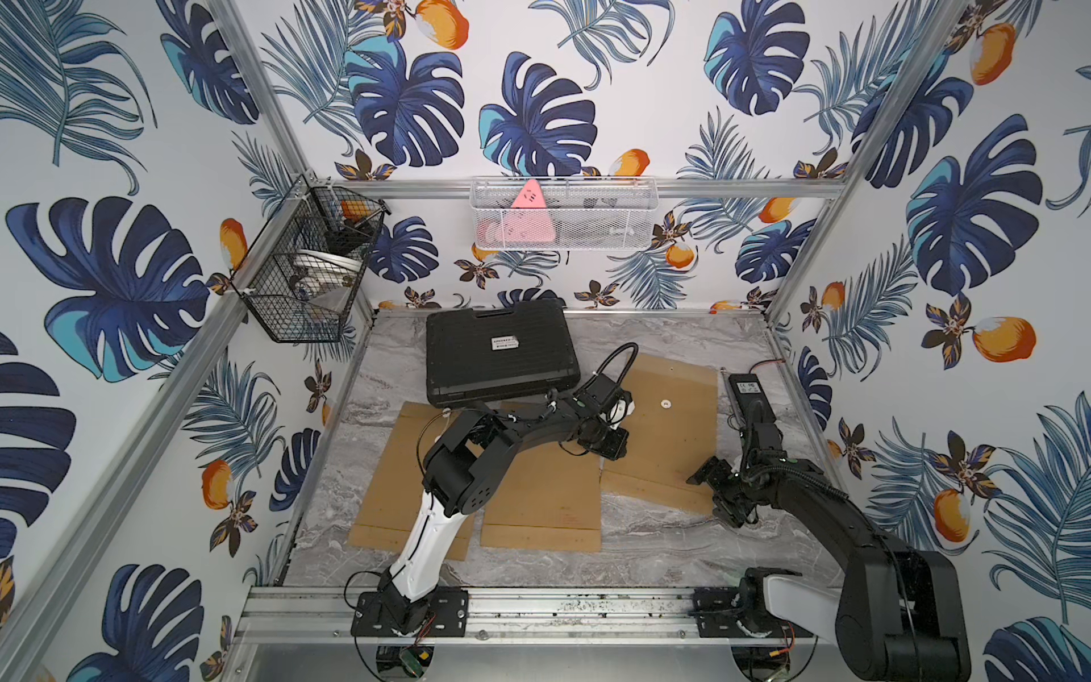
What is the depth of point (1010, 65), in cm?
62.6
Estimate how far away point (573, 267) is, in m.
1.162
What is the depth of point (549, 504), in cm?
88.9
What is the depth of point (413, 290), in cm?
123.4
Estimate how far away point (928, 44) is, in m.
0.735
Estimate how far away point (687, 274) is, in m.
1.178
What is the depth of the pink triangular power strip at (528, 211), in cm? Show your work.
Opposite edges: (528, 180), (528, 242)
Physical size ≈ 13.0 cm
Size in the image = 242 − 180 = 62 px
Focal length ≈ 420 px
Distance = focal length × physical size ÷ size in the image = 420 × 13.0 ÷ 62 = 88.1 cm
